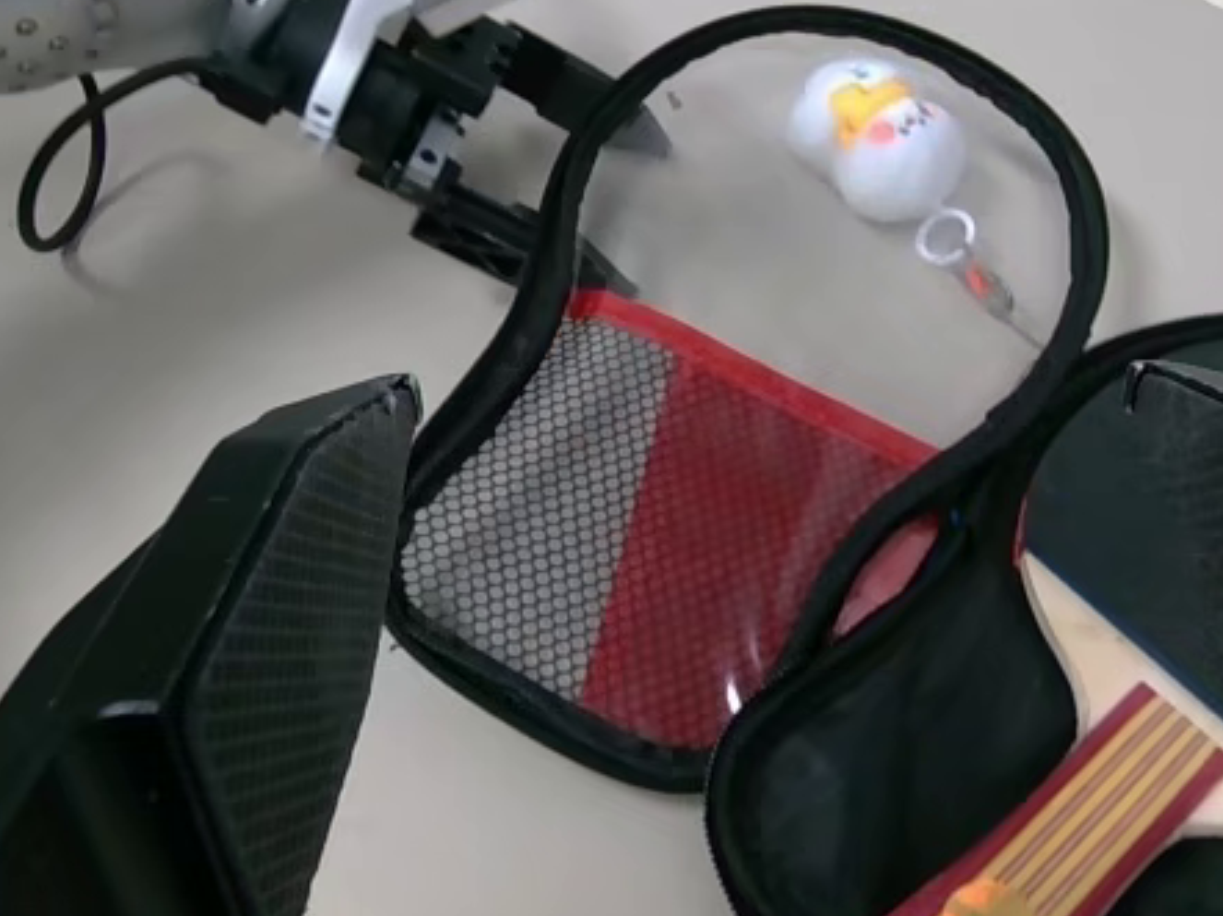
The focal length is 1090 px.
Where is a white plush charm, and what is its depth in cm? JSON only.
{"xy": [889, 148], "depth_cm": 39.6}
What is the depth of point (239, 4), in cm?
32.2
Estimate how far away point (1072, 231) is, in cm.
37.8
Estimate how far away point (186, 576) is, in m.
0.068
